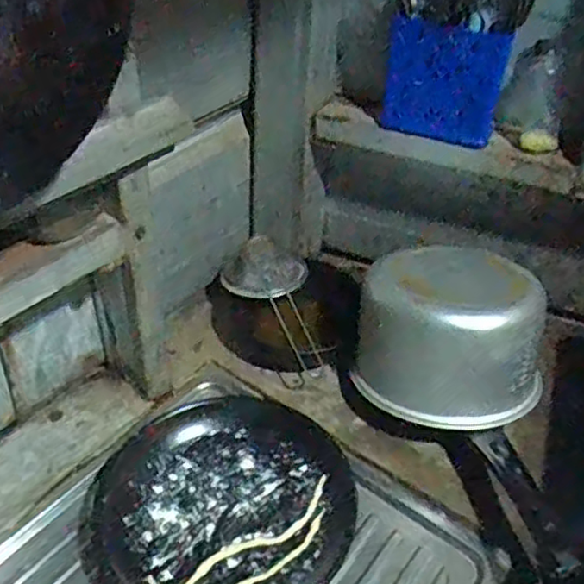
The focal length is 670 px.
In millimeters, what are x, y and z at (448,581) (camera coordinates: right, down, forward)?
(159, 292, 680)

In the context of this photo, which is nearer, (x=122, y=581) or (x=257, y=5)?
(x=122, y=581)

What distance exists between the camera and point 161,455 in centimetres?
75.9

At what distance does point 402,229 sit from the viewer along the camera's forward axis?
3.075 feet

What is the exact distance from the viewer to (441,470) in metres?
0.76

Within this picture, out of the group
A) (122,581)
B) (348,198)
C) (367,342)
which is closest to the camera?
(122,581)

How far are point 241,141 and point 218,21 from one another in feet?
0.50

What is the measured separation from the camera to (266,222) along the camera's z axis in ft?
3.09

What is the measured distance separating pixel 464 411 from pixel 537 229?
0.27 m

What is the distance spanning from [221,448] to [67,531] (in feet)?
0.58

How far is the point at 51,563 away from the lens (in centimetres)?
67.0

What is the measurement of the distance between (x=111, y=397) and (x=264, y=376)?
186 millimetres

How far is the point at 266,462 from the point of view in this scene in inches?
29.84

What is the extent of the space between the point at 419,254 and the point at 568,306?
23.2cm

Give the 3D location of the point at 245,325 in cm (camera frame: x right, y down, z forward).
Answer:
(-6.2, 4.5, 90.0)

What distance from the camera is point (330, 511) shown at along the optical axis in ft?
2.35

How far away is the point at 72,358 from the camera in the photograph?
2.595ft

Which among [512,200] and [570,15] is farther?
[512,200]

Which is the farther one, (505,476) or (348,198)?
(348,198)

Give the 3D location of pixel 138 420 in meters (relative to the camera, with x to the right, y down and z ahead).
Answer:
(-0.179, 0.150, 0.798)

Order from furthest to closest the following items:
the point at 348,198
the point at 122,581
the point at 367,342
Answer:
the point at 348,198 > the point at 367,342 > the point at 122,581

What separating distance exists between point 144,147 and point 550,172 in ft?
1.57

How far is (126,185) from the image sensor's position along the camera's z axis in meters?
0.62
